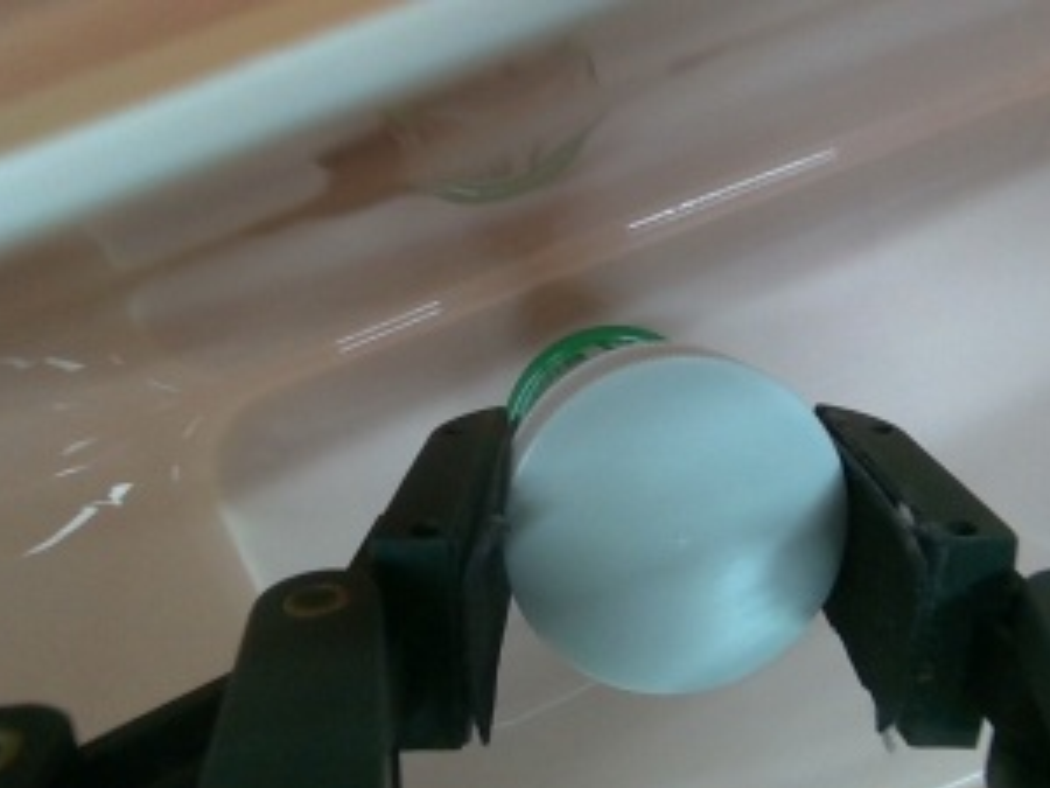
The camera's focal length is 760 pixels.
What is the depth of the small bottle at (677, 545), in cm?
9.0
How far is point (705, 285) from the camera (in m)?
0.154
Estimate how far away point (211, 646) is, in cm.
15.8
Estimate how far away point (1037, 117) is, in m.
0.153
